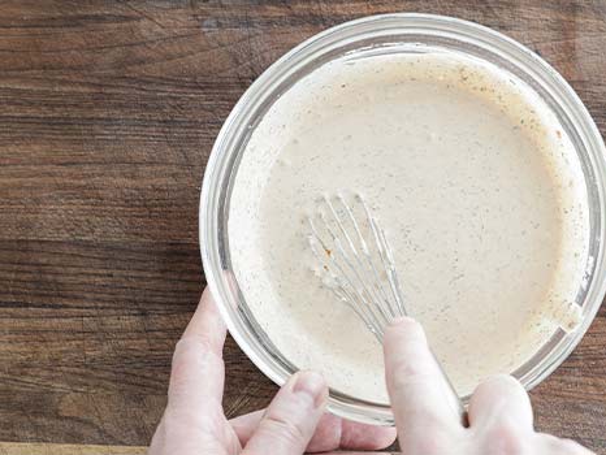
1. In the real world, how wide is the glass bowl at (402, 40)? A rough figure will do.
approx. 19 centimetres
